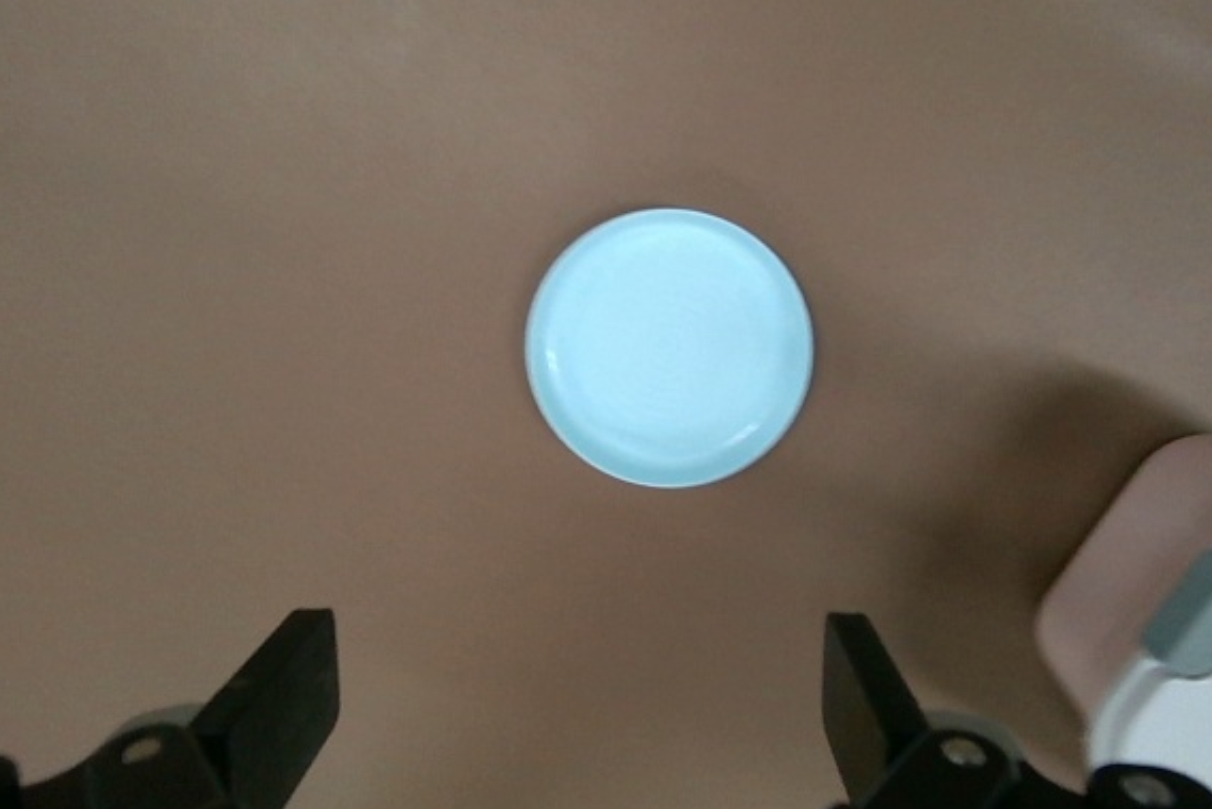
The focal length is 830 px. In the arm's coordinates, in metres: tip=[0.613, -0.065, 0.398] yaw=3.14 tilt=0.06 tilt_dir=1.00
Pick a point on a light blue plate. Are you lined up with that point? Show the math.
Light blue plate: at (671, 338)
Where the gripper would land: (635, 357)
Gap right in the picture ≈ 0.024 m
Gap up in the picture ≈ 0.013 m
Picture right, in the arm's axes = (cos(yaw), sin(yaw)) = (cos(3.14), sin(3.14)) = (-1.000, 0.002)
Picture up, in the arm's axes = (-sin(yaw), cos(yaw)) = (-0.002, -1.000)
Move = gap right × picture right + gap up × picture up = 0.024 × (-1.000, 0.002) + 0.013 × (-0.002, -1.000) = (-0.024, -0.013) m
Target = tip + move = (0.613, -0.065) + (-0.024, -0.013) = (0.589, -0.078) m
Length of the move = √((-0.024)² + (-0.013)²) = 0.027 m
Lined up (within 0.02 m)? 0.027 ≥ 0.02, so no
